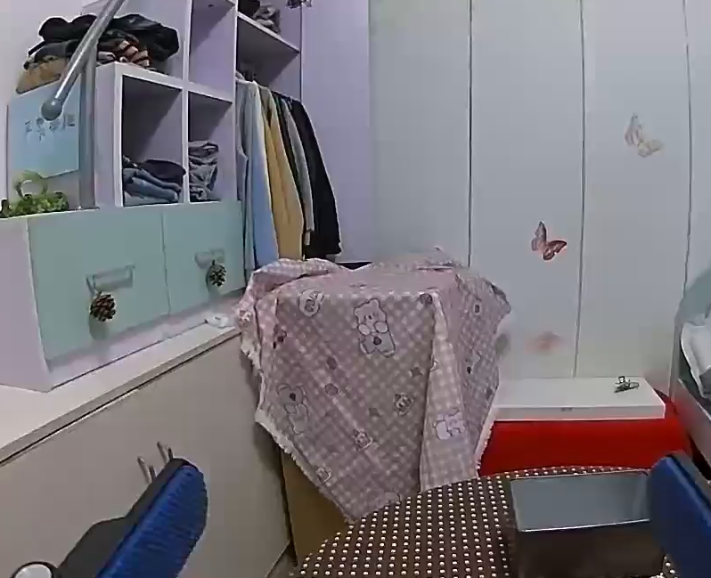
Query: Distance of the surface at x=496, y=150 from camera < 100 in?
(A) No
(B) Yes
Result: B
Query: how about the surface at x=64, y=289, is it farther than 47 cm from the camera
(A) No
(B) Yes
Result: B
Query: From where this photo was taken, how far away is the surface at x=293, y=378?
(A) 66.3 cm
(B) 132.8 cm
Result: B
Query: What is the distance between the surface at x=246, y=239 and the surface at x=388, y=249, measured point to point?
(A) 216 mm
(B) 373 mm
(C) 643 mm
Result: C
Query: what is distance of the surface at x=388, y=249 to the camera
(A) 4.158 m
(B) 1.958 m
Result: B
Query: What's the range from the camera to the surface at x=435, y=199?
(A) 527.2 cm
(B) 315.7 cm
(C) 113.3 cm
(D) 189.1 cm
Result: D
